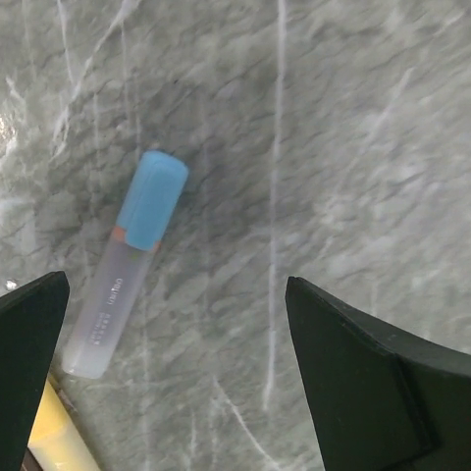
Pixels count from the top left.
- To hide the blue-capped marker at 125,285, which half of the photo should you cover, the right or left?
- left
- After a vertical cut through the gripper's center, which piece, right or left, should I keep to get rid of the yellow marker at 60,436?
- right
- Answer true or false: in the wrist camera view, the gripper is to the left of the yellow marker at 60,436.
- false
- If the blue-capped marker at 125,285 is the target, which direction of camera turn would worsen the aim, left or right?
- right
